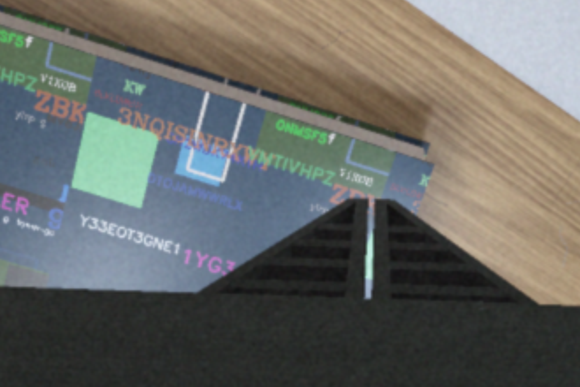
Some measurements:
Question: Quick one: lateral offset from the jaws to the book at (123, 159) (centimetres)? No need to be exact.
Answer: left by 7 centimetres

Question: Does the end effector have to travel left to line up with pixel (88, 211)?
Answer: yes

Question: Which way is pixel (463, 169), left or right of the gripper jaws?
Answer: right

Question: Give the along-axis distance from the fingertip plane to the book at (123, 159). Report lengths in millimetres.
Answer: 63 millimetres

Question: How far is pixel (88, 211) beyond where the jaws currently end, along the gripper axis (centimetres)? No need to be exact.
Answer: 6 centimetres

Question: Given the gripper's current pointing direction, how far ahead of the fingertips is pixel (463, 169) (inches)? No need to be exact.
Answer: 3 inches

